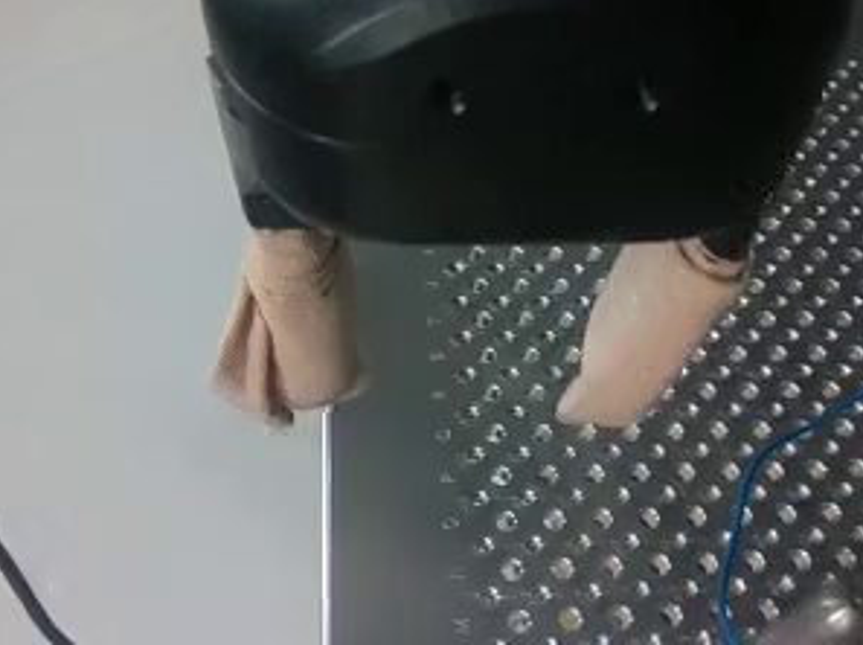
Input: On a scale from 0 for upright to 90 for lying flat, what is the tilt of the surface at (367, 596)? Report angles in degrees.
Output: Approximately 90°.
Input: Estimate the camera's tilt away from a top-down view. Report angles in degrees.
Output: Approximately 34°.
